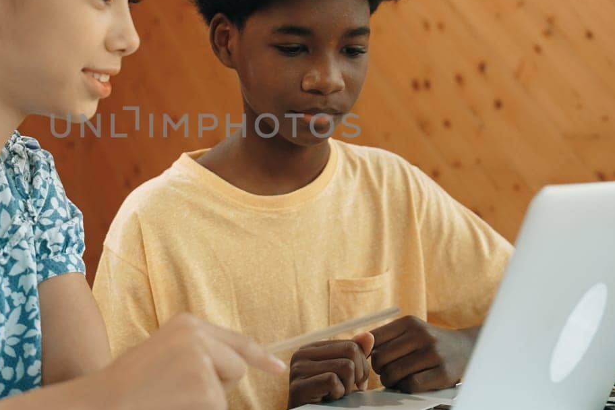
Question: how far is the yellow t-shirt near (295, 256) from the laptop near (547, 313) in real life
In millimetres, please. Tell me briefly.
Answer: Just about 476 millimetres.

